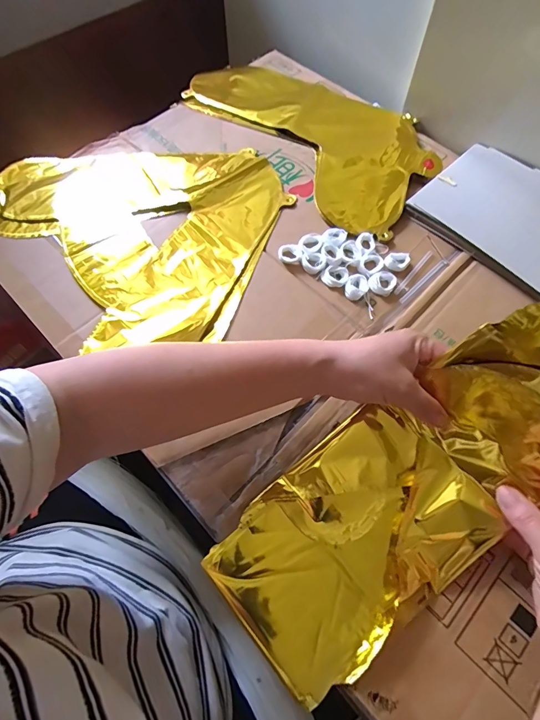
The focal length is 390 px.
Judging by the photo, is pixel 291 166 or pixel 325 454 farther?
pixel 291 166

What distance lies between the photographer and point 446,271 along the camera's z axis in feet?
1.523

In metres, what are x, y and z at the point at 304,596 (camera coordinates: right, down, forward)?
(0.028, 0.194, 0.320)

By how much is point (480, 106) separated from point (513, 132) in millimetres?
64

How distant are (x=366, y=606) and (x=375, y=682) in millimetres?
50

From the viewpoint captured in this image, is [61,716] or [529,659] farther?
[529,659]

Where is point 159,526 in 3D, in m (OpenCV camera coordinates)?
(-0.140, 0.212, 0.493)

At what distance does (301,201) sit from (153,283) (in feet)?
0.729

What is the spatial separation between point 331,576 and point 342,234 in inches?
14.56

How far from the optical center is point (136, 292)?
0.445 m

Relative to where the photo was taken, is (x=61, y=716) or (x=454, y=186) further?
(x=454, y=186)

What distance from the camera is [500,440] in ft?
1.036

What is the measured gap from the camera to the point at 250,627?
31.5 cm

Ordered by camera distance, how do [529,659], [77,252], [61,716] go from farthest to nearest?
[77,252] > [529,659] > [61,716]

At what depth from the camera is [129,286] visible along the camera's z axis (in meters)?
0.447

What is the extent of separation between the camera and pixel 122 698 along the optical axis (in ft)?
0.839

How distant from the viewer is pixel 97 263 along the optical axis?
0.456 meters

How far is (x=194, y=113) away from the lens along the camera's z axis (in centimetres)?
60.3

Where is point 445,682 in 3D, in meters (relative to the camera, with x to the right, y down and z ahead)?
(0.136, 0.249, 0.300)

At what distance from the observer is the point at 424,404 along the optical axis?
1.056 ft

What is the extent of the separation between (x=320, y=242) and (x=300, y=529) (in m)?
0.320

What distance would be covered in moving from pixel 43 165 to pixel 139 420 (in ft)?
1.510

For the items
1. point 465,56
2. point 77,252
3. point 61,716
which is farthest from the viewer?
point 465,56
